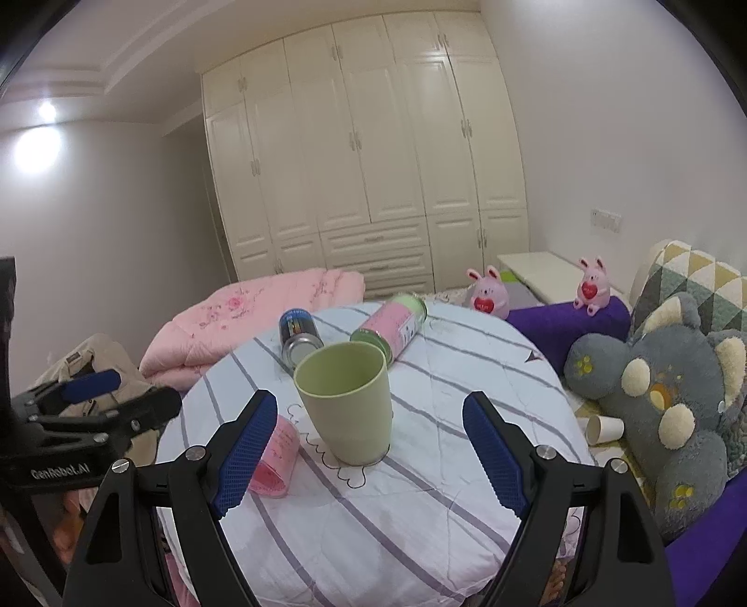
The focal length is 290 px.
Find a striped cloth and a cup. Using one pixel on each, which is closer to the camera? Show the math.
Striped cloth: at (416, 527), depth ≈ 18.0 cm
Cup: at (341, 380), depth ≈ 28.0 cm
Depths: 18.0 < 28.0
Closer to the camera: striped cloth
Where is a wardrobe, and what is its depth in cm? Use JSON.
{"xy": [364, 144], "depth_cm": 176.2}
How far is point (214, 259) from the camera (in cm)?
334.0
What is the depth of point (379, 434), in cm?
23.8
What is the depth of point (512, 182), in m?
1.746
